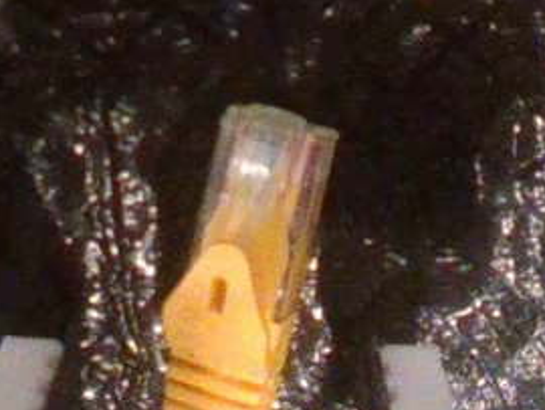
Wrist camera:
Find the distance between the spot at pixel [299, 392] and the camera.
[1] 78 mm [2] 290 mm [3] 150 mm
Answer: [3] 150 mm
Depth reading at the spot at pixel [87, 297]?
[1] 92 mm [2] 139 mm [3] 210 mm
Answer: [2] 139 mm
Taking 200 mm as the threshold, is the spot at pixel [287, 350] beyond it from the camera?
[1] Yes [2] No
Answer: [2] No
Roughly how far is the spot at pixel [287, 350] from the spot at pixel [87, 297] in the actual scene?
Answer: 25 mm
Please report the distance between the lens and the spot at pixel [340, 160].
[1] 301 mm [2] 135 mm [3] 201 mm
Answer: [2] 135 mm
Estimate the real-world distance between the spot at pixel [489, 39] and the spot at pixel [299, 392].
[1] 500 mm [2] 106 mm [3] 230 mm [4] 49 mm
Answer: [4] 49 mm
Depth estimate for the spot at pixel [541, 158], please.
[1] 585 mm [2] 138 mm [3] 67 mm [4] 284 mm
Answer: [2] 138 mm
Depth to the spot at pixel [348, 360], please.
[1] 224 mm [2] 149 mm
Answer: [2] 149 mm
